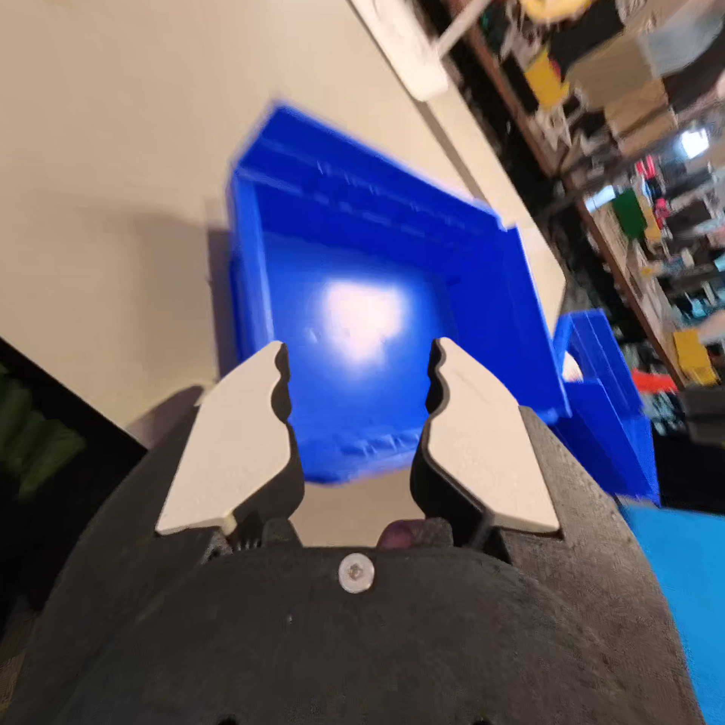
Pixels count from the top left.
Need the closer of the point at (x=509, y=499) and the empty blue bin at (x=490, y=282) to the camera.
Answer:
point at (x=509, y=499)
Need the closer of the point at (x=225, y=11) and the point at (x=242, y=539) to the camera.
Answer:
point at (x=242, y=539)
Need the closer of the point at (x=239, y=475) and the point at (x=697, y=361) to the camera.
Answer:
point at (x=239, y=475)
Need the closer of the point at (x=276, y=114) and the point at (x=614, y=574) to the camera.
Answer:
point at (x=614, y=574)
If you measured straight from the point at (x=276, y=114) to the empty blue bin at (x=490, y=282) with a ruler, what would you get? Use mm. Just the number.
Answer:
272
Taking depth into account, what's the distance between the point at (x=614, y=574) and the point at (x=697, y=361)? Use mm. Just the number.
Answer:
2601
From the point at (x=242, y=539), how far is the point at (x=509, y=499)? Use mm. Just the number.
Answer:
58
